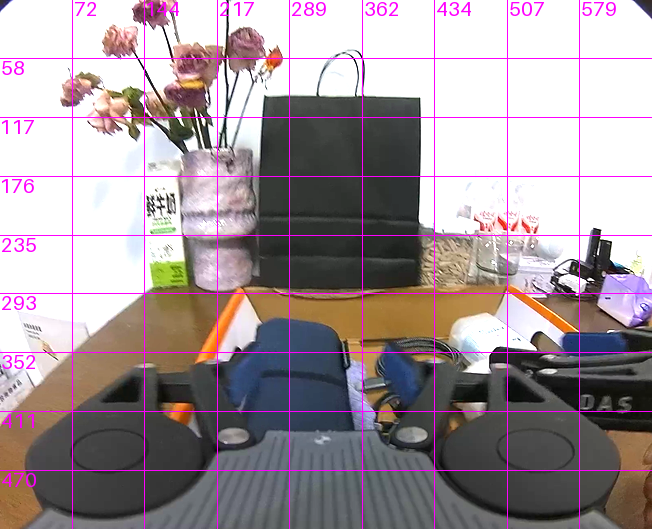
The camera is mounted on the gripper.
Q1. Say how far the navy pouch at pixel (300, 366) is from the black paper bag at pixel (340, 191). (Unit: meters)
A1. In the real scene, the navy pouch at pixel (300, 366) and the black paper bag at pixel (340, 191) are separated by 0.321 m, point to point.

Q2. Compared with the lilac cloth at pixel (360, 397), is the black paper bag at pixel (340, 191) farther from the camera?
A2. Yes

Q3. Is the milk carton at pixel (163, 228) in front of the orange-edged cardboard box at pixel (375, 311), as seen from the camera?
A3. No

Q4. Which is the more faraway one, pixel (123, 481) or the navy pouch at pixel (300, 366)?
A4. Ranking pixel (123, 481) and the navy pouch at pixel (300, 366) by depth, the farther comes out as the navy pouch at pixel (300, 366).

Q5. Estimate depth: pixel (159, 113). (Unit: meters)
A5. The depth at pixel (159, 113) is 0.424 m.

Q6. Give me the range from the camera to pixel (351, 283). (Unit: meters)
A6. The distance between the lens and pixel (351, 283) is 0.491 m.

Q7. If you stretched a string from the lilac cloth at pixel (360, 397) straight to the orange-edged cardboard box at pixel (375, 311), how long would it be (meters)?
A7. Straight-line distance, the lilac cloth at pixel (360, 397) to the orange-edged cardboard box at pixel (375, 311): 0.125 m.

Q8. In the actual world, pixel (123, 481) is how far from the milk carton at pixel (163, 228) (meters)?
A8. The Euclidean distance from pixel (123, 481) to the milk carton at pixel (163, 228) measures 0.528 m.

